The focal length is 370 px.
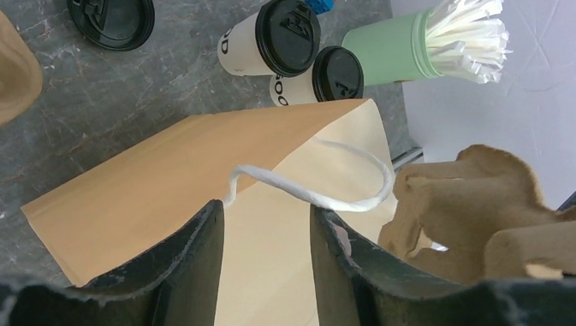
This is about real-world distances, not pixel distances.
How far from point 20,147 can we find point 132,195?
0.169 m

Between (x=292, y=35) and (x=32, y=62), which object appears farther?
(x=292, y=35)

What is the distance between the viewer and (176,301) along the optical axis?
71mm

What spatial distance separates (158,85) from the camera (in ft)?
1.426

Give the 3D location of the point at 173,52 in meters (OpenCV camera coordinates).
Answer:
(-0.141, -0.135, 0.445)

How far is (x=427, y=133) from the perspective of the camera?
84.5 cm

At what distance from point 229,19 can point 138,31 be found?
0.450 ft

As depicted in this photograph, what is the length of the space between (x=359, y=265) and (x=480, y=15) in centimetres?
57.5

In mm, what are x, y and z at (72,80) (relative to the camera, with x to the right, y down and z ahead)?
(-224, -86, 371)

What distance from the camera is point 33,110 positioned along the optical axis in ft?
1.145

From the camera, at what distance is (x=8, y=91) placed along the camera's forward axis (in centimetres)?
28.5

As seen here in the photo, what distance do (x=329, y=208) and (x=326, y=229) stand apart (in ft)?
0.095

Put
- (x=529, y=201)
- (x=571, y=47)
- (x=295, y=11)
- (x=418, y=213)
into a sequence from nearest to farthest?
(x=529, y=201) < (x=418, y=213) < (x=295, y=11) < (x=571, y=47)

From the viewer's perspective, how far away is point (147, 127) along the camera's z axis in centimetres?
42.9

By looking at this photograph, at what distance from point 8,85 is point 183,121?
0.185 metres

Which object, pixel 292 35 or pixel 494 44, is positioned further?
pixel 494 44

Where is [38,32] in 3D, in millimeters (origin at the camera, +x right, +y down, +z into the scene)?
(-246, -129, 348)

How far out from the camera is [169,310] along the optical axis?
66mm

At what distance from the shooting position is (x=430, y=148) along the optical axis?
85.5cm

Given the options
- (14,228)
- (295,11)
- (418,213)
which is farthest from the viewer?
(295,11)

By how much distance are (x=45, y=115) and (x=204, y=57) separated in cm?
20.1

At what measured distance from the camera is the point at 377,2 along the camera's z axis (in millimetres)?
729

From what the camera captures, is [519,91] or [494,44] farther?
[519,91]
